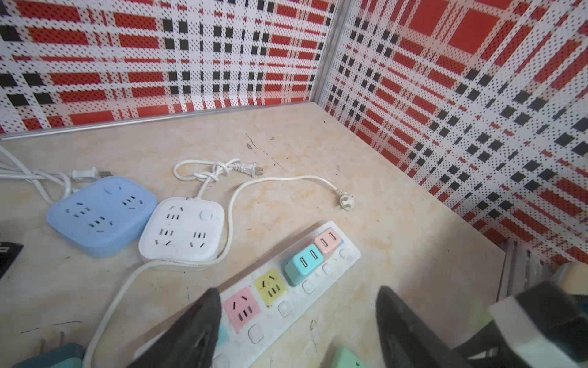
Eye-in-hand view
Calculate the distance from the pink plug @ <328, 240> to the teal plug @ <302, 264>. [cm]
I'd say 5.3 cm.
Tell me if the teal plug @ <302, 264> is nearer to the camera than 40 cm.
Yes
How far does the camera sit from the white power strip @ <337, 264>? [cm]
Roughly 32.0 cm.
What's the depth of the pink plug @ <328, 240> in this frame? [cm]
29.0 cm, roughly.
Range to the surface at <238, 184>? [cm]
The surface at <238, 184> sits about 41.4 cm away.
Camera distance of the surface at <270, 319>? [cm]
It's roughly 24.7 cm from the lens.
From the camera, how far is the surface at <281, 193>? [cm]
Close to 43.1 cm.
